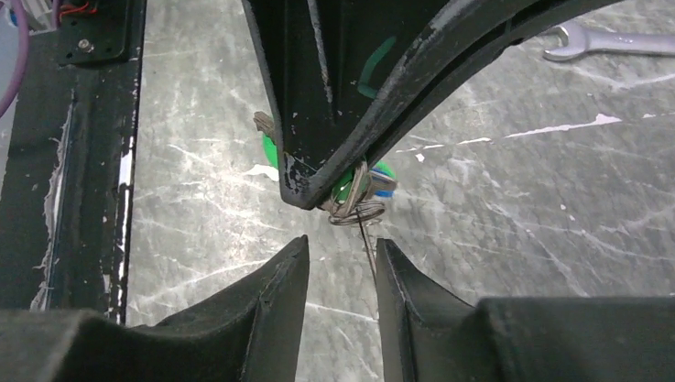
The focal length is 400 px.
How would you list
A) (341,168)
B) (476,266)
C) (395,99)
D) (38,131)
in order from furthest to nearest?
(38,131) > (476,266) > (341,168) > (395,99)

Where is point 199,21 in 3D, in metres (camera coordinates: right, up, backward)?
(-0.142, 0.175, -0.418)

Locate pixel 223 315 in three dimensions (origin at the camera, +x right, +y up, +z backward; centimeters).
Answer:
(-2.2, -2.4, -7.8)

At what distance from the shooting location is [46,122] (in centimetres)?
39.1

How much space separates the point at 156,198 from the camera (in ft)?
1.168

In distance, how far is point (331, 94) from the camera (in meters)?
0.111

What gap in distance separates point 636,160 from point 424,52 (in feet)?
1.069

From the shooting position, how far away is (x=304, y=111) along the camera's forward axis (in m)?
0.122

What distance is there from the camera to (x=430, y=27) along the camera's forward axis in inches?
3.18

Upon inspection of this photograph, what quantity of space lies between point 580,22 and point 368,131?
1.212ft

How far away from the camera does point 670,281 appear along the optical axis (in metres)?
0.283

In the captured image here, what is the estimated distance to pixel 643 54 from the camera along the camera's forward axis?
0.347 metres

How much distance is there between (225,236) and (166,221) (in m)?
0.056

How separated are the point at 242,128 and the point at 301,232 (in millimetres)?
115

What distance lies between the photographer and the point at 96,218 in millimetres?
354

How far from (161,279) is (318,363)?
14.5cm

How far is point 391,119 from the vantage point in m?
0.107

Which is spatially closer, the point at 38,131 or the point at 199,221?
the point at 199,221

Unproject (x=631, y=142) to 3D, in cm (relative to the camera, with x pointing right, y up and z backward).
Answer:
(24.9, 4.1, -32.2)

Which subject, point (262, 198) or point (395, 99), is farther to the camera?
point (262, 198)

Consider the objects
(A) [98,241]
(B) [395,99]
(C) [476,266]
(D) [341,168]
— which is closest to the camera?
(B) [395,99]

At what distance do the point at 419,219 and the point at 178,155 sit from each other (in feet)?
0.733
